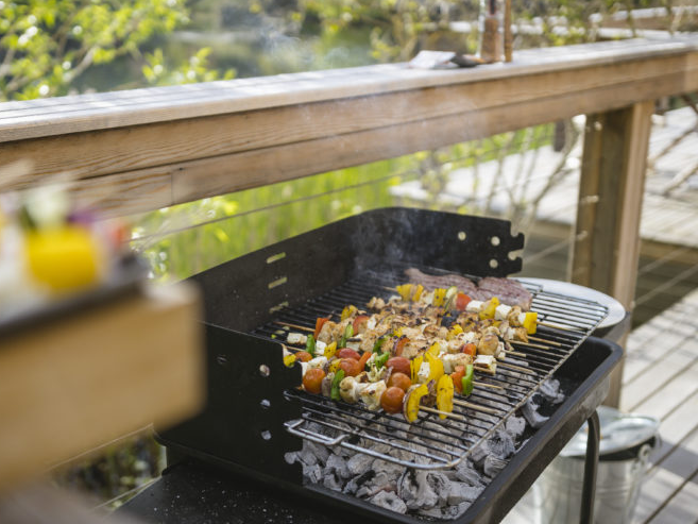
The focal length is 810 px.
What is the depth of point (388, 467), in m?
1.493
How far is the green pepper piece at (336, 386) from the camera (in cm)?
158.0
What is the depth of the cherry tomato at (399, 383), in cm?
158.2
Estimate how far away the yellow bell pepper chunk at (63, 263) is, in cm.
49.6
